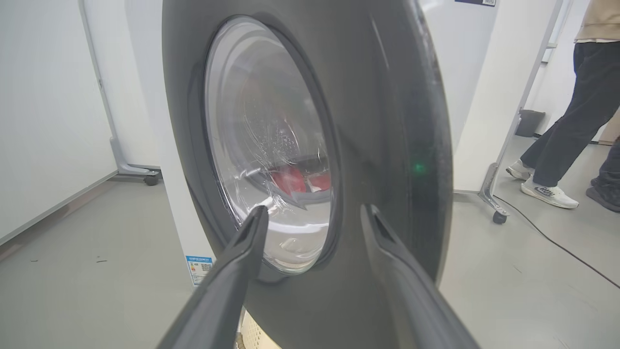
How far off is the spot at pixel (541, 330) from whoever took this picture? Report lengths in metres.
0.601 m
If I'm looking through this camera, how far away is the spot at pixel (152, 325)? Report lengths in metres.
0.491 m
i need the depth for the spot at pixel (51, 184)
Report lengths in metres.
0.736 m
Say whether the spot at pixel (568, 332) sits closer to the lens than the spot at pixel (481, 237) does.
Yes
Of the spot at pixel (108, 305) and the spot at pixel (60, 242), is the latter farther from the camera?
Yes
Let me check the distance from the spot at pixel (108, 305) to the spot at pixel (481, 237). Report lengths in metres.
1.196 m
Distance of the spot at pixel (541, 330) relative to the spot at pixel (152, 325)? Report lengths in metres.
0.964 m
